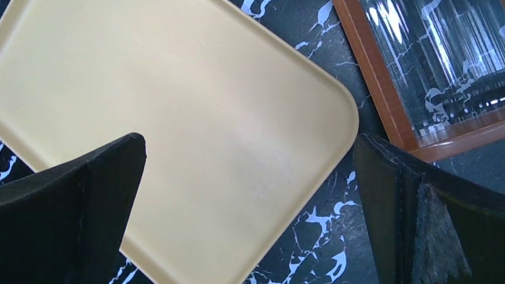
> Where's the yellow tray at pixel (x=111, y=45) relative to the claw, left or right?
Left.
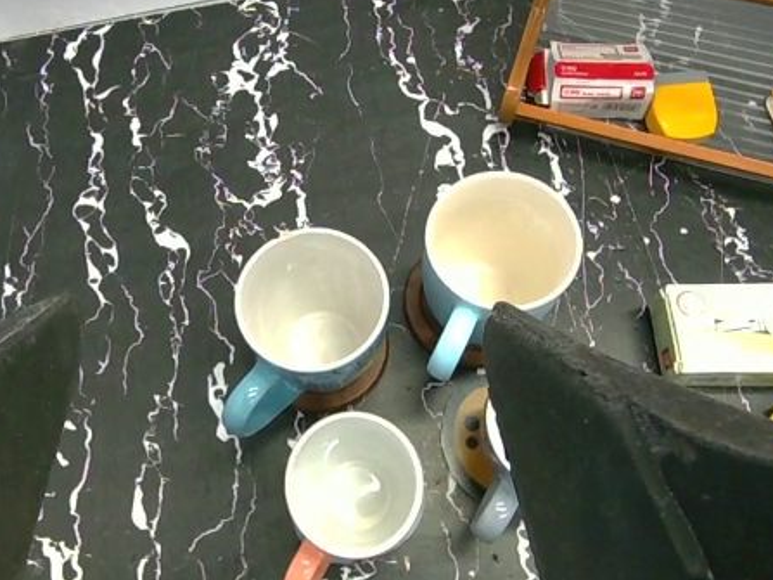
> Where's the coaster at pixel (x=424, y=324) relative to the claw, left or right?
Right.
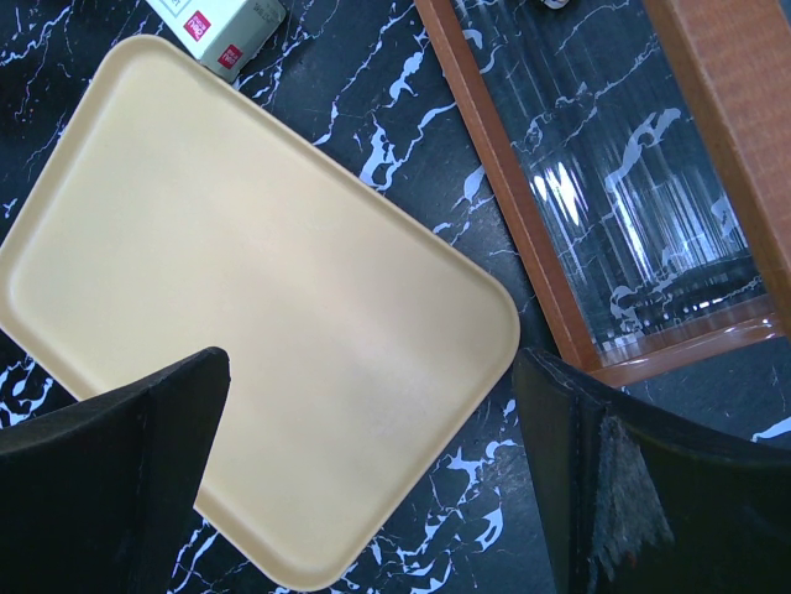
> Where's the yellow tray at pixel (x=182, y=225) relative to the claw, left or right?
Left.
